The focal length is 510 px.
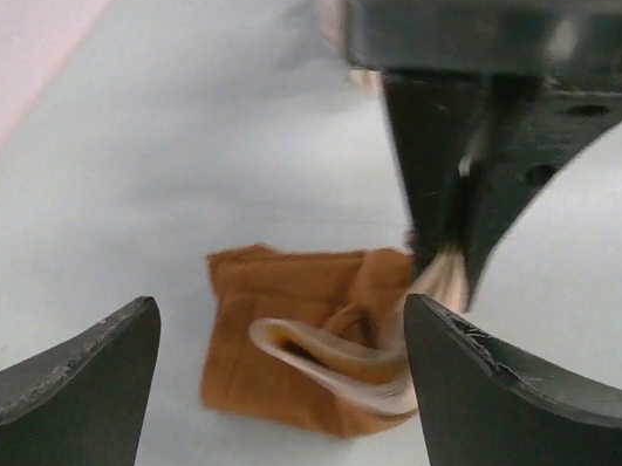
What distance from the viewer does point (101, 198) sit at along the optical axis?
0.45 meters

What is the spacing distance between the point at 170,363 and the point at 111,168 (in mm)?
236

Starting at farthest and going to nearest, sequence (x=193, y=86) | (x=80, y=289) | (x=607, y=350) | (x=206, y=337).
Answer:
(x=193, y=86) → (x=80, y=289) → (x=206, y=337) → (x=607, y=350)

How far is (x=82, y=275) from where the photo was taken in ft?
1.32

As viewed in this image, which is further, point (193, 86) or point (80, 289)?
point (193, 86)

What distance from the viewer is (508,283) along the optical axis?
10.51 inches

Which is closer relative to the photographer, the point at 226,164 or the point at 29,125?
the point at 226,164

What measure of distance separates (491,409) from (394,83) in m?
0.07

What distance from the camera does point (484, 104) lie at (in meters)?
0.12

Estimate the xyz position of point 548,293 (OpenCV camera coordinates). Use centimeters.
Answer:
(11.9, 3.0, 25.7)

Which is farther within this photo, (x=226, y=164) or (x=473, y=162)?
(x=226, y=164)

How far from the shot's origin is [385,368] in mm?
160

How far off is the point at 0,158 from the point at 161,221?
31.4cm

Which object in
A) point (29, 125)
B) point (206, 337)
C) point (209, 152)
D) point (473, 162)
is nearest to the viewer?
point (473, 162)

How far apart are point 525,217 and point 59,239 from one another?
38.0 cm

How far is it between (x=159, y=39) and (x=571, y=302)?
529 mm

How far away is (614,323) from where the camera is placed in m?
0.24

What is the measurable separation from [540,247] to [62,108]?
0.55m

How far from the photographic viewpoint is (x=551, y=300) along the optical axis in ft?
0.83

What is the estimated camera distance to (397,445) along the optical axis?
241 millimetres

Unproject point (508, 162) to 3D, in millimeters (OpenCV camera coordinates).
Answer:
(51, -18, 134)

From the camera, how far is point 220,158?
41.9 cm

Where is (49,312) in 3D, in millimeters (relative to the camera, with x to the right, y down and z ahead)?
(-209, 63, 391)
